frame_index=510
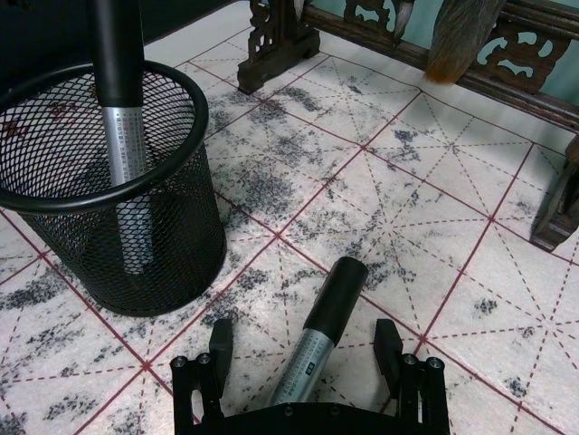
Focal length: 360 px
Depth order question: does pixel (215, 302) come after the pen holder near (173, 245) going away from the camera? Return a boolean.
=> True
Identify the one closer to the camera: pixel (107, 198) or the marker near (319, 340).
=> Pixel (107, 198).
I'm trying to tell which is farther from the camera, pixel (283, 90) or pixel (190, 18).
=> Pixel (190, 18).
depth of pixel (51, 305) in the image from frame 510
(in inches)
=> Around 7.5 inches.
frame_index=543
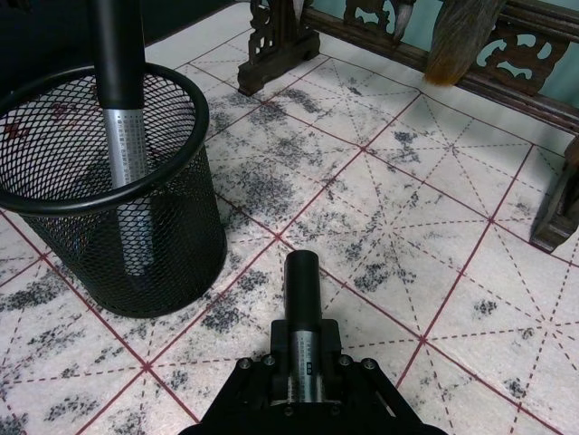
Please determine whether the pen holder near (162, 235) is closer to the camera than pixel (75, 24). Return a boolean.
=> True
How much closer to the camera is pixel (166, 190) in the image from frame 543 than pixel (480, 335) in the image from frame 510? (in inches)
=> 2.0 inches.
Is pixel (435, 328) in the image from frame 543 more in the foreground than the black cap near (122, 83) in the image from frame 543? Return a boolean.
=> False
